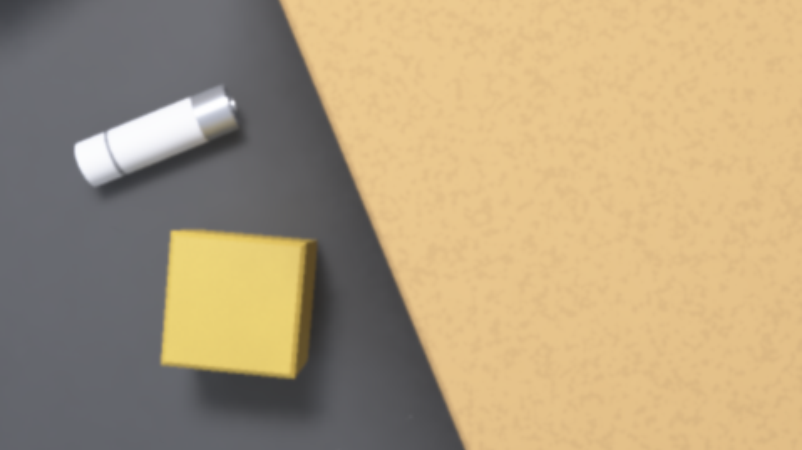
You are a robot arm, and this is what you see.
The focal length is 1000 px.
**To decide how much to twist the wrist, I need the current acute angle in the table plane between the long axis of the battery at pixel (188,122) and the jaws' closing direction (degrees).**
18

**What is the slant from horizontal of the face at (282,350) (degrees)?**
0

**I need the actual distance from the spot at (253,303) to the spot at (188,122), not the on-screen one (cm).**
6.2

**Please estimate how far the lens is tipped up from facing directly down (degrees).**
0

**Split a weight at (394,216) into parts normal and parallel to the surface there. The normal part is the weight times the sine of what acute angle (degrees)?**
90

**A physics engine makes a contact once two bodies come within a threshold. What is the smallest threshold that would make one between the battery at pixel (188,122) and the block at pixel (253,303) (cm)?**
2.4

